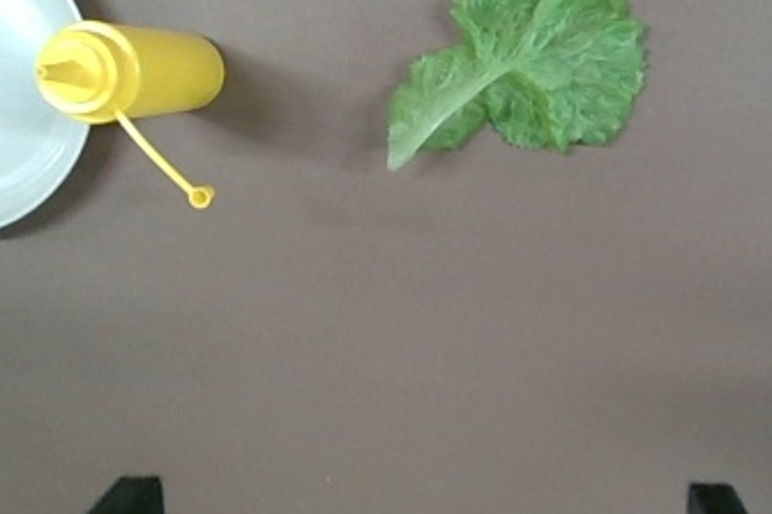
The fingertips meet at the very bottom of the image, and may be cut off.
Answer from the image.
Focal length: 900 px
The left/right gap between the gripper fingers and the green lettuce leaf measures 4.6 cm right.
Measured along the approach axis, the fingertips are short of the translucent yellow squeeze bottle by 24.8 cm.
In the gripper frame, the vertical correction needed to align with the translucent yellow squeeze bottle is 8.0 cm up.
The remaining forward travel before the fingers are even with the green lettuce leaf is 37.7 cm.
